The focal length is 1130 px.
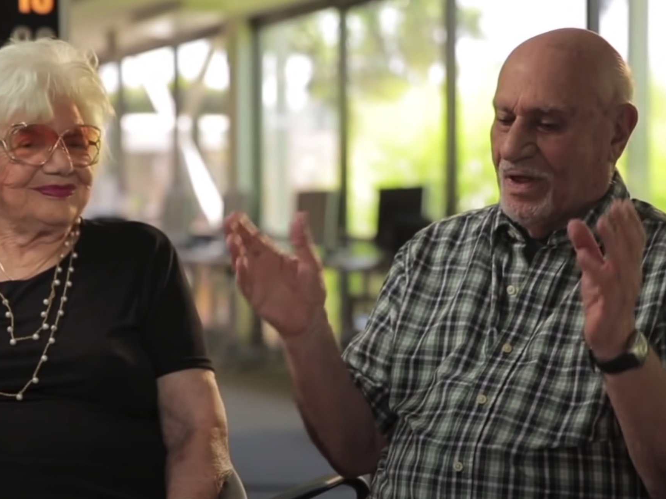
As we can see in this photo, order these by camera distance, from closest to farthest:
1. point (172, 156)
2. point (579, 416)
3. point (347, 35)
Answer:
point (579, 416) → point (347, 35) → point (172, 156)

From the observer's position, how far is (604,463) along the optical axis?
1.69 meters

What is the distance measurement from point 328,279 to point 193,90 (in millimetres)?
3312

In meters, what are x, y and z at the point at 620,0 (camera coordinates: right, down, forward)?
(1.55, -1.35, 6.14)

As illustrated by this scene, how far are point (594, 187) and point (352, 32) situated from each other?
22.8 ft

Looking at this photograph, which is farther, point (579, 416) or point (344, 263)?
point (344, 263)

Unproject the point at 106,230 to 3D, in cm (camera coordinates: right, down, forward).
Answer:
(-42, -4, 210)

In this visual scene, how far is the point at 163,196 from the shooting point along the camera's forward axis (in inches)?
442

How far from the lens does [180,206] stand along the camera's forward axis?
972cm

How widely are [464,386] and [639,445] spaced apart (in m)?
0.32

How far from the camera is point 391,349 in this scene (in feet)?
6.38

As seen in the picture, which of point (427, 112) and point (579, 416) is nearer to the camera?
point (579, 416)

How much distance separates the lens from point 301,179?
947 cm

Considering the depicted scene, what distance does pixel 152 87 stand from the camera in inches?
464

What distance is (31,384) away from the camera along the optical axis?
1.93 meters

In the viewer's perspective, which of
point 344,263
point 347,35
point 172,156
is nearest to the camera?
point 344,263

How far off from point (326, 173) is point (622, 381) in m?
7.58

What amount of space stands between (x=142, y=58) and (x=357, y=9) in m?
4.13

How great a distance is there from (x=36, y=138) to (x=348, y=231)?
21.9 ft

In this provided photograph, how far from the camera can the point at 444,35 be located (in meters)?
7.53

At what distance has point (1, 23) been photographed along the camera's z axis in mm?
2976

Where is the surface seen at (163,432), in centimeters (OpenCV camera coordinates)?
(-30, 32, 198)

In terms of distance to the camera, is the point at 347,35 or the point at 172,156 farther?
the point at 172,156
